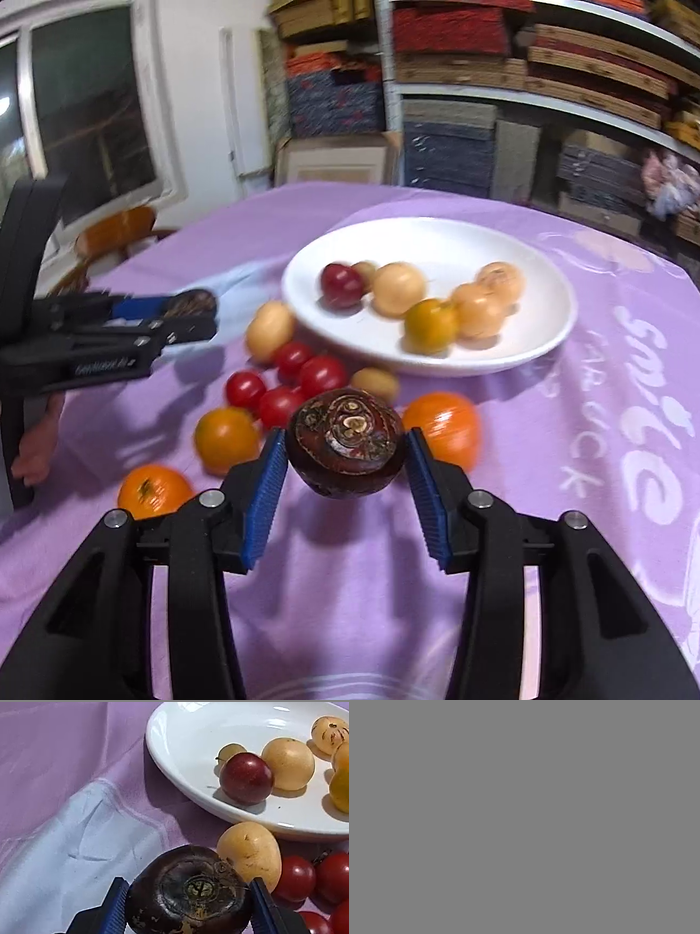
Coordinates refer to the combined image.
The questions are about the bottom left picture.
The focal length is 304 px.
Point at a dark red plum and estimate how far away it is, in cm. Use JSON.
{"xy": [246, 778], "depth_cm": 20.4}
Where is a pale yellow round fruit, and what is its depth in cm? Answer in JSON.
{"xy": [288, 764], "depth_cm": 22.5}
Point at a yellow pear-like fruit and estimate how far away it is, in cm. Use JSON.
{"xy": [250, 855], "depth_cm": 15.5}
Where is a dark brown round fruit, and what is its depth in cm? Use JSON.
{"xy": [191, 906], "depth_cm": 10.4}
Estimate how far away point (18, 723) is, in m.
0.348
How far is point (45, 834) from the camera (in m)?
0.172
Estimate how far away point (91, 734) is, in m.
0.320
